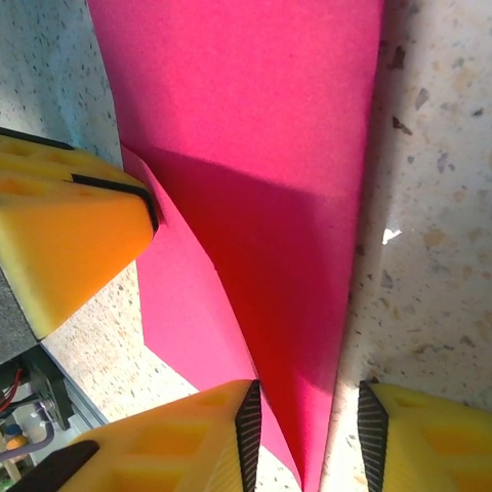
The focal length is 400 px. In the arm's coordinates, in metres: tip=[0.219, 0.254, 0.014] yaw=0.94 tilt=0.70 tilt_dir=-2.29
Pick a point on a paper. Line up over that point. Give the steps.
Paper: at (273, 154)
Where the gripper would land: (329, 382)
Offset right in the image: about -0.013 m
Offset up in the image: about 0.054 m
Image right, in the arm's axes = (cos(yaw), sin(yaw)) = (cos(0.94), sin(0.94)) = (0.590, 0.808)
Image up, in the arm's axes = (-sin(yaw), cos(yaw)) = (-0.808, 0.590)
Move = offset right * image right + offset up * image up = -0.013 * (0.590, 0.808) + 0.054 * (-0.808, 0.590) = (-0.051, 0.021) m
Goal = tip + move = (0.219, 0.254) + (-0.051, 0.021) = (0.168, 0.275) m
Distance to move = sqrt((-0.051)^2 + 0.021^2) = 0.055 m
Lined up already (within 0.02 m)? 0.055 >= 0.02, so no
